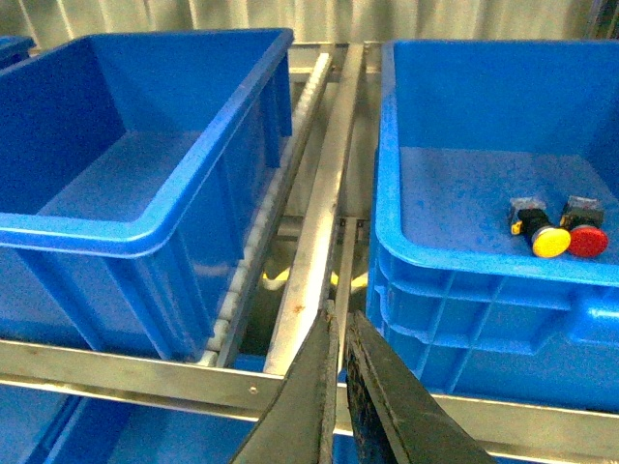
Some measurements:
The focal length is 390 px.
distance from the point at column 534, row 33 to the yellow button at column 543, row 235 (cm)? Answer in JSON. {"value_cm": 83}
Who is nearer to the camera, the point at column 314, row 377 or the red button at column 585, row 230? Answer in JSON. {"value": "point at column 314, row 377"}
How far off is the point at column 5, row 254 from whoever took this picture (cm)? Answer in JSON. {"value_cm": 27}
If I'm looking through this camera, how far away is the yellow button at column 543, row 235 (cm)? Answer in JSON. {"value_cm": 42}
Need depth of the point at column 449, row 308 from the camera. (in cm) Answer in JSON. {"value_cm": 23}
